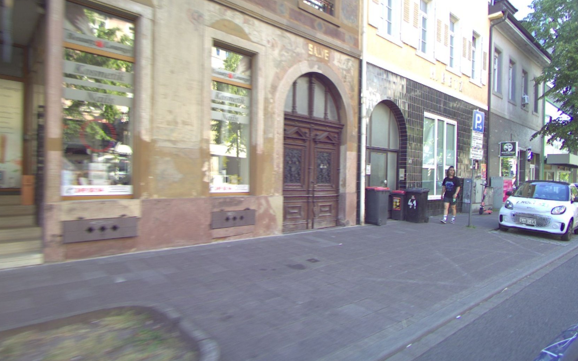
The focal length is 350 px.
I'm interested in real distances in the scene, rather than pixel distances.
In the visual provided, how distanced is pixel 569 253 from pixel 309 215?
5.69 metres

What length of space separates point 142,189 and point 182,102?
164 centimetres

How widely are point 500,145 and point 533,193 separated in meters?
8.36

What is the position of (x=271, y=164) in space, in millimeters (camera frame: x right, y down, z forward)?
(-393, -344, 7602)

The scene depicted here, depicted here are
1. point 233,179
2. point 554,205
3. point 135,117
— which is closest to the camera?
point 135,117

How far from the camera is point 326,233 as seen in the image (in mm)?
8141

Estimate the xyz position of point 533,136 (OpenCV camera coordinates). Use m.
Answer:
(12.89, -2.23, 18.97)

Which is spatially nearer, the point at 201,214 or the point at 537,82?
the point at 201,214

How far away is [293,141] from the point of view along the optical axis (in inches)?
329

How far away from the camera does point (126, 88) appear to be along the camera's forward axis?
18.5 feet

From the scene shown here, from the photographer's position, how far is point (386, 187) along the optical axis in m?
10.0

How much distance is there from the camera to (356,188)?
9784mm

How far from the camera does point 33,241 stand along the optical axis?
4925 millimetres

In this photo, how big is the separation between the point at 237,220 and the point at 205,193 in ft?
2.99

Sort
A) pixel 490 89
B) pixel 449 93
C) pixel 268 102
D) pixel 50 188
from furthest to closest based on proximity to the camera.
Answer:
pixel 490 89
pixel 449 93
pixel 268 102
pixel 50 188

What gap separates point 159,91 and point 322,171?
472 cm

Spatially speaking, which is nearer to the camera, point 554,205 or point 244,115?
point 244,115

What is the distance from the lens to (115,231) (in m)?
5.33

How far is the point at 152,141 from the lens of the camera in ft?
18.9

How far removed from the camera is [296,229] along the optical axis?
27.7 feet

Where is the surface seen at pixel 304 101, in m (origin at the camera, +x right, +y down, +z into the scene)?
(0.39, -1.87, 8.61)

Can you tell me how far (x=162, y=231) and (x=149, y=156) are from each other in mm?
1253
